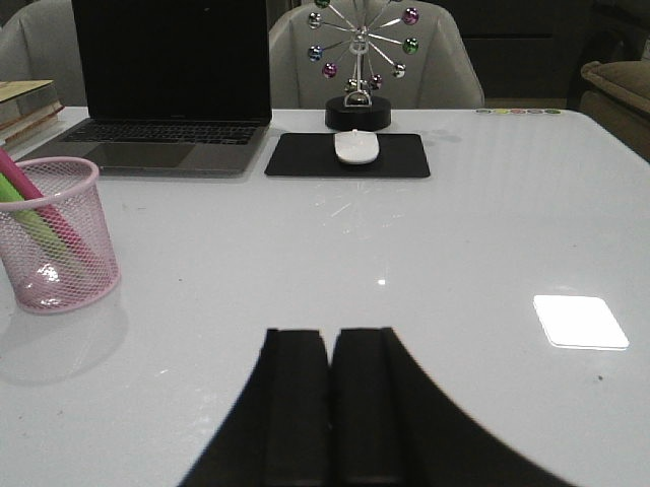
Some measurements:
Prompt: Checking: how far is pixel (233, 48) from my camera right now in inches?
Response: 30.2

Prompt: Of pixel (314, 358) and pixel (388, 144), which is a longer way from the camera?
Response: pixel (388, 144)

Prompt: From this vantage point, how far off is the pink holder in inches?
Response: 14.6

